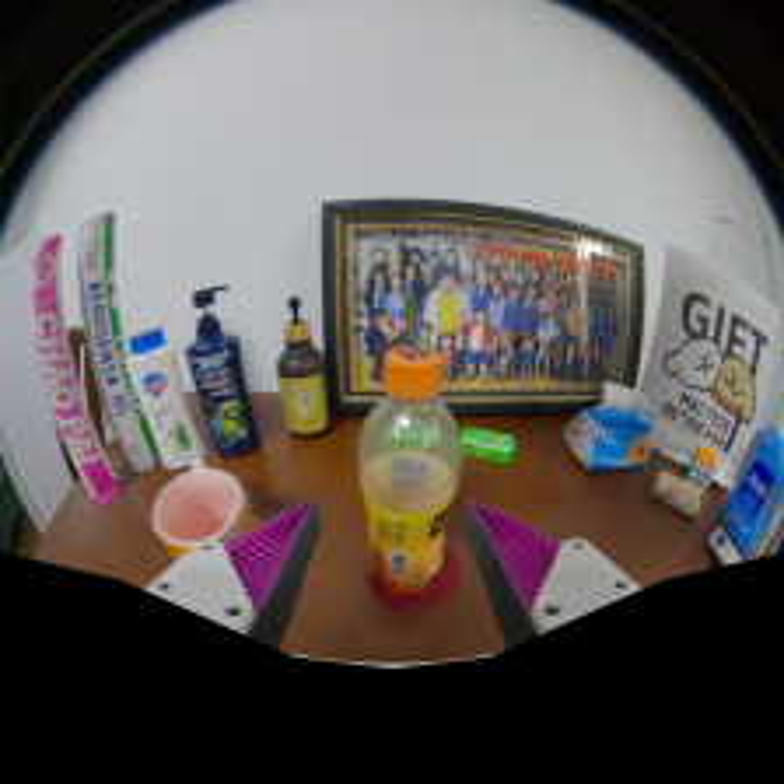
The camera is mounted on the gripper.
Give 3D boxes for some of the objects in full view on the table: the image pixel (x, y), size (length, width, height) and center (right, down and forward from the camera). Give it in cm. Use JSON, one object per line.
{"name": "orange juice bottle", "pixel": [411, 456], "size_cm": [5.9, 2.9, 21.6], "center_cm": [1.1, 8.4, 19.5]}

